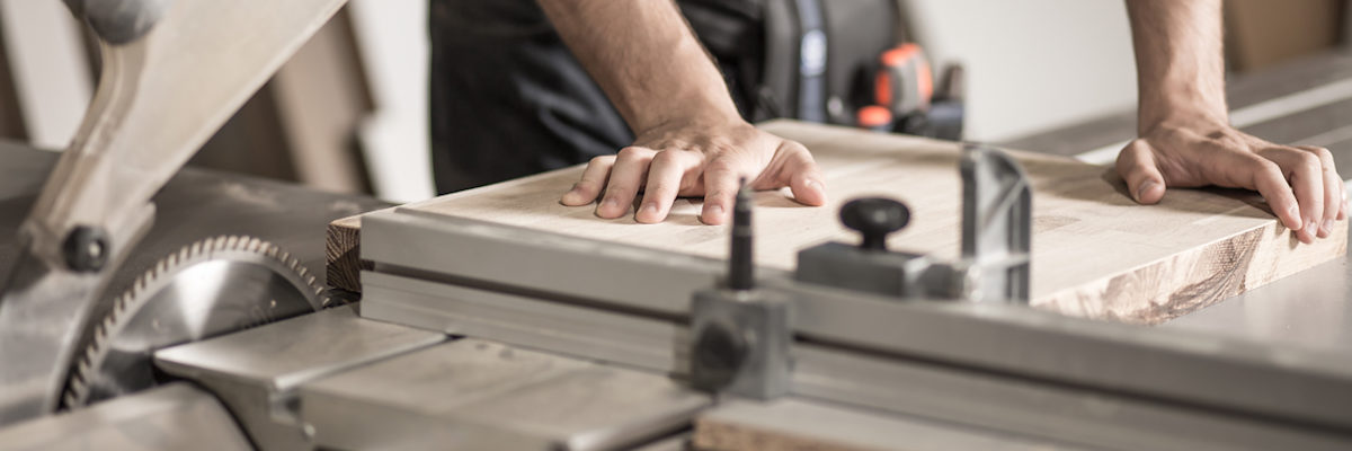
Looking at this photo, what's the depth of the circular saw blade? Tell me briefly.
Maybe 1.51 m.

Tell me how far into the scene the metal clamp near (922, 273) sits, measured from the camera. Tell me briefly.
Roughly 1.36 m.

Depth of the spot at (632, 19) from the viewer? Tell me briefly.
About 1.89 m from the camera.

